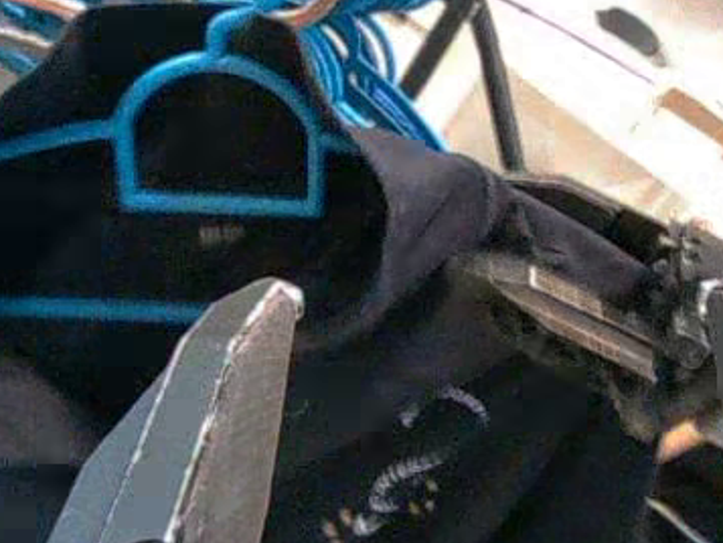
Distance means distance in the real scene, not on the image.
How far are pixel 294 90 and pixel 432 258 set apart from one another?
0.233 feet

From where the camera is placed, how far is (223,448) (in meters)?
0.082

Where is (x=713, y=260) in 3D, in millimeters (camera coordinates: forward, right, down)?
(269, 119, -4)

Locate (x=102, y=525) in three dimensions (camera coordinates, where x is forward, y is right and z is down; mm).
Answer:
(71, -21, 21)

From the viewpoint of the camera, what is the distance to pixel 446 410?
0.348 metres

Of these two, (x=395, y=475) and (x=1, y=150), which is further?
(x=395, y=475)

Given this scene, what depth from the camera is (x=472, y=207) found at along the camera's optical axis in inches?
10.22

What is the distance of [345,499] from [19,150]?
0.637ft

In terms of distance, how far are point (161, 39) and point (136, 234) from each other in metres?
0.066

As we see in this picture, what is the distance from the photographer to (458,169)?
0.257m

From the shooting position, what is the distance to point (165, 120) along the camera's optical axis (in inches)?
10.94

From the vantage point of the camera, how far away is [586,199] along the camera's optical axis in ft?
0.997

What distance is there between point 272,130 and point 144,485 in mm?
214

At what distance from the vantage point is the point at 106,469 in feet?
0.258

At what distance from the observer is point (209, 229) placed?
0.290 meters

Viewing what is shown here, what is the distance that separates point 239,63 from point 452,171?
0.254 feet

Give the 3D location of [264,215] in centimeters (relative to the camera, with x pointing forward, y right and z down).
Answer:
(28.7, -3.3, -2.0)

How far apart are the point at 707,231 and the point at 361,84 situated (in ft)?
0.553

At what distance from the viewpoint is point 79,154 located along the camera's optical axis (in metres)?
0.279
